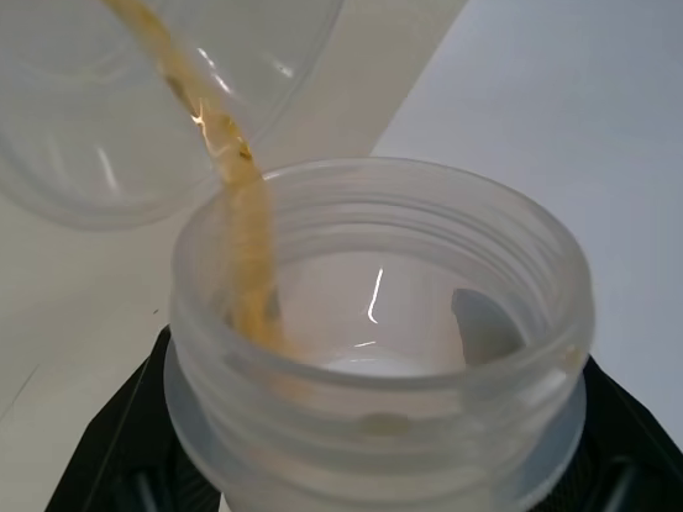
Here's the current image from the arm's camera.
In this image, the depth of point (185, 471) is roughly 0.064 m.
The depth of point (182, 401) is 0.067 m.
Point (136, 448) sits 0.061 m from the camera.
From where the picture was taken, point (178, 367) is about 0.069 m away.
